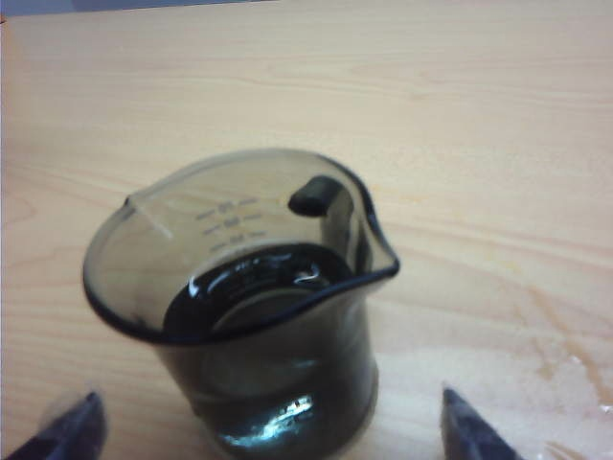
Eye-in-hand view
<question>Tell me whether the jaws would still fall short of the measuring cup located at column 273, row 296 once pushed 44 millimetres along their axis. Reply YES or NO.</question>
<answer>YES</answer>
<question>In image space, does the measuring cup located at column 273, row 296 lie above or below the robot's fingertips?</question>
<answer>above</answer>
